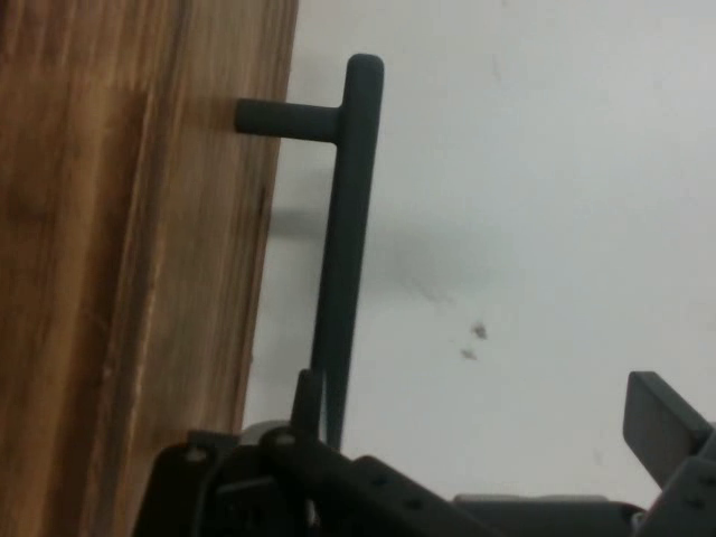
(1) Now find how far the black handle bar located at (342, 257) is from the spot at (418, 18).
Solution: 6.2 in
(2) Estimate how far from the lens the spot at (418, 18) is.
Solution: 13.5 in
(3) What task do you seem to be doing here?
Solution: Probably grasping a handle to open or close a wooden door or drawer.
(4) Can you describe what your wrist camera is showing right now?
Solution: A brown wooden panel with visible grain fills the left side, and a dark bar-shaped handle is attached near its edge. Behind it on the right is a plain whitish surface with a couple of small dark marks. Black gripper parts show along the bottom, with one finger close to the lower part of the handle.
